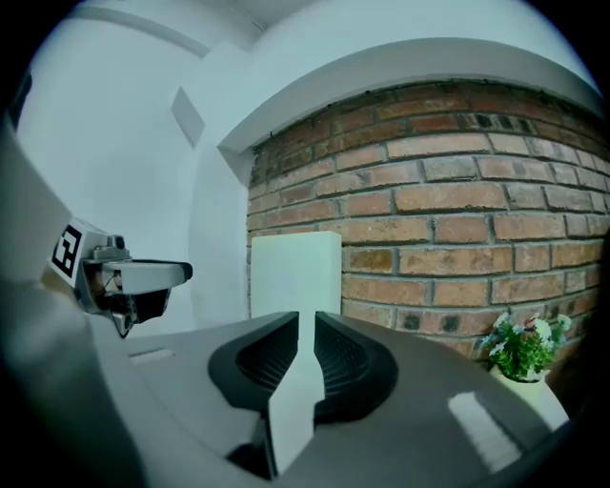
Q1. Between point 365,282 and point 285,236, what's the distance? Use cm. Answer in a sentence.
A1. I get 19.8 centimetres.

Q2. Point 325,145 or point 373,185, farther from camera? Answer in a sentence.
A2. That's point 325,145.

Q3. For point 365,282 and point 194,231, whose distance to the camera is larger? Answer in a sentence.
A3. It would be point 194,231.

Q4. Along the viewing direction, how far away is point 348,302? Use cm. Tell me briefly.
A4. Depth: 29.5 centimetres.

